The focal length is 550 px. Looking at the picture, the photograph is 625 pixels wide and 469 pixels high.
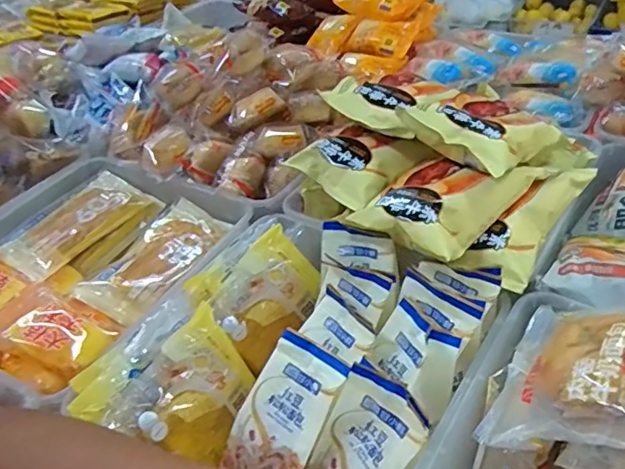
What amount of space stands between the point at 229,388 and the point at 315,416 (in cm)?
9.3

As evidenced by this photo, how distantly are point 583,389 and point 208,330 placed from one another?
297 millimetres

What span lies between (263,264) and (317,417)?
165mm

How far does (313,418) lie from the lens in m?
0.425

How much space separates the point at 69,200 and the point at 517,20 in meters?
1.373

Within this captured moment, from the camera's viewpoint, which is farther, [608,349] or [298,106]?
[298,106]

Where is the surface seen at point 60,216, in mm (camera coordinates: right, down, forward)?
(-267, -19, 615)

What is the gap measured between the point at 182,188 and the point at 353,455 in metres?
0.359

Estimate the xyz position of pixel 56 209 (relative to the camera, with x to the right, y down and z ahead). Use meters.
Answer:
(-0.277, -0.028, 0.628)

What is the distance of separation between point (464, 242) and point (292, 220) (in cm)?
18.5

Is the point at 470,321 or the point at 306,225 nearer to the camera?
the point at 470,321

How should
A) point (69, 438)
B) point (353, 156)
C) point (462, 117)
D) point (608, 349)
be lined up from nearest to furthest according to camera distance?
point (69, 438) < point (608, 349) < point (462, 117) < point (353, 156)

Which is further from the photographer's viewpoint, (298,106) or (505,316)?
(298,106)

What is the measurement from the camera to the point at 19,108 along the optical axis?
0.664 meters

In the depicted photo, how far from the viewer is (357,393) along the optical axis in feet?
1.350

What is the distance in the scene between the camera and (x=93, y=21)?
3.021 ft

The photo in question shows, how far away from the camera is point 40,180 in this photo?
656 millimetres

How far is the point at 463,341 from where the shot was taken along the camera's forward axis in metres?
0.426

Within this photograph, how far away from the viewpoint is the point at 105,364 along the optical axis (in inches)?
17.65

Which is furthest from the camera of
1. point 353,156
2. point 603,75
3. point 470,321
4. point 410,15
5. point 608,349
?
point 410,15

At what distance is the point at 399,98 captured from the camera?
0.551 meters

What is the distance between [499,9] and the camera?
5.135 feet

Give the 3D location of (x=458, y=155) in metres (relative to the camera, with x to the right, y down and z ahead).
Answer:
(0.136, -0.073, 0.498)
